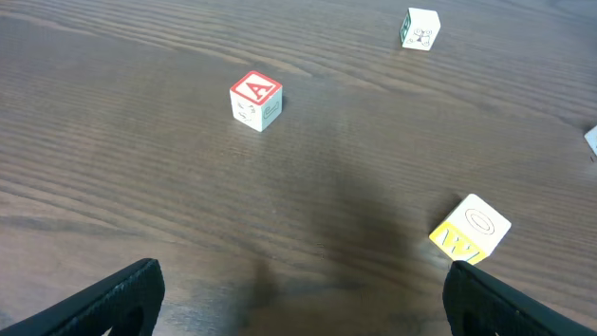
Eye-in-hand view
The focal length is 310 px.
[request] How far is pixel 320,119 beyond pixel 378,282 as seen from the camera in centimetres?
[reply] Compared with pixel 378,282, pixel 320,119 is farther from the lens by 7.2 centimetres.
[request] Measure how much further back pixel 297,83 is relative to pixel 445,266. I need it in centimetres.
[reply] Relative to the camera, pixel 297,83 is deeper than pixel 445,266 by 8.6 centimetres.
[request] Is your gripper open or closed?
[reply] Open
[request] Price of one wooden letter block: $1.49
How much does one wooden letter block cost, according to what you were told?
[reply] $1.49
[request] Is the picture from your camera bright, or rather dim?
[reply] Rather dim
[request] From the camera, how far is pixel 188,137 in centimetres?
[reply] As far as I can tell, pixel 188,137 is 24.2 centimetres from the camera.
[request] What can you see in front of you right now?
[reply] I see a few small blocks with coloured sides spread out on a dark wooden surface, with my two dark gripper fingers at the bottom of the view.
[request] Could you estimate how far the yellow-sided block at 471,230 is from the camera in centimetres?
[reply] The yellow-sided block at 471,230 is at a depth of 18.2 centimetres.
